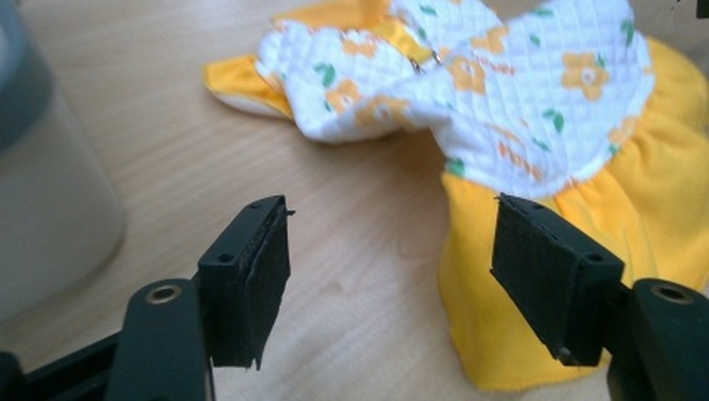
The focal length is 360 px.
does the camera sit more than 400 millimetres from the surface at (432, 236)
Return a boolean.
False
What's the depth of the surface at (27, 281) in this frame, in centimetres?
12.9 centimetres.
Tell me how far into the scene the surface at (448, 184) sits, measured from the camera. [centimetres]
15.5 centimetres.
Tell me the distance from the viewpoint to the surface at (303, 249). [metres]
0.169 metres.
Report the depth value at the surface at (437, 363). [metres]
0.144 metres.
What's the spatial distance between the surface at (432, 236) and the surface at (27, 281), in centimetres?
16.4 centimetres.
